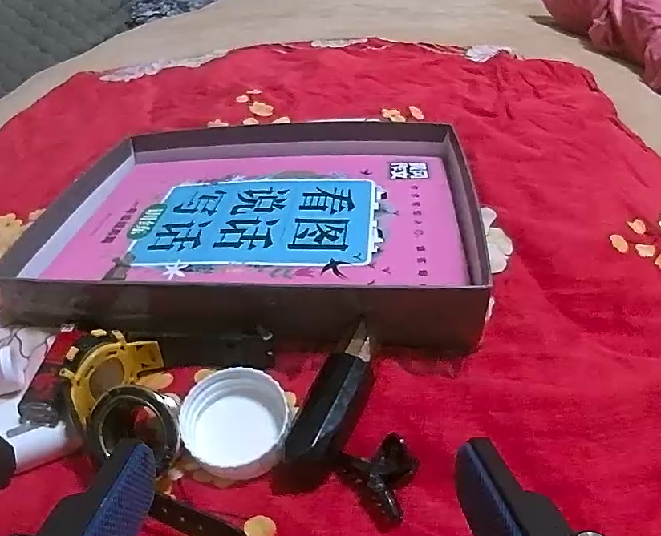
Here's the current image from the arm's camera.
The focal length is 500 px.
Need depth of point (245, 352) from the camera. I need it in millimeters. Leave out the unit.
241
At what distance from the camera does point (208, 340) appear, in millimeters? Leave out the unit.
242
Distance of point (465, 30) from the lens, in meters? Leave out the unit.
0.870
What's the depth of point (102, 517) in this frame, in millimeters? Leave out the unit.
79
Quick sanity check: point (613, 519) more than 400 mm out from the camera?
No.
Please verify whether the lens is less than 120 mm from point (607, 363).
No.
